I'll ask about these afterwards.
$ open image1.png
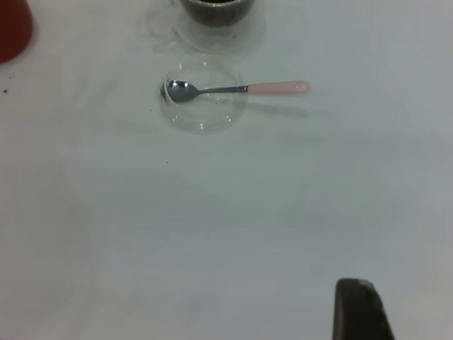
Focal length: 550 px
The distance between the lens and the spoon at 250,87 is 0.565 m.
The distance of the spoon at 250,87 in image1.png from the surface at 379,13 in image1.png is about 0.176 m.
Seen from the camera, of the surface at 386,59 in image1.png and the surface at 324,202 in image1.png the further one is the surface at 386,59 in image1.png.
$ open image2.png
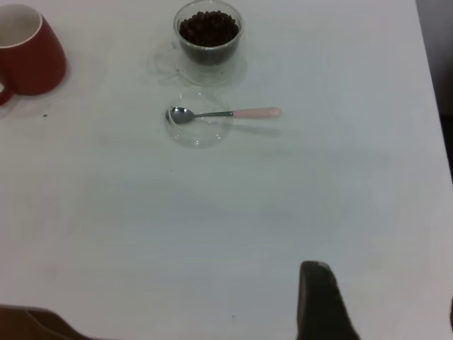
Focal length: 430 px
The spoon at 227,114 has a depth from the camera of 0.566 m.
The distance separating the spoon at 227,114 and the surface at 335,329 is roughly 0.490 m.
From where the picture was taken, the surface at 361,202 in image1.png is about 0.505 m away.
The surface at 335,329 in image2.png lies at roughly 0.089 m from the camera.
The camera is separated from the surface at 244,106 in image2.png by 0.573 m.
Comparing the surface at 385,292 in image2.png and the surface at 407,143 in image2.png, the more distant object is the surface at 407,143 in image2.png.
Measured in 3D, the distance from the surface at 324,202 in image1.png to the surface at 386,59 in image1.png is 0.183 m.
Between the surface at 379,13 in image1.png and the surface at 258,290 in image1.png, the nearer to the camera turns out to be the surface at 258,290 in image1.png.
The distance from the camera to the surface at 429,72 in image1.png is 0.574 m.
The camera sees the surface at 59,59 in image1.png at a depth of 0.587 m.
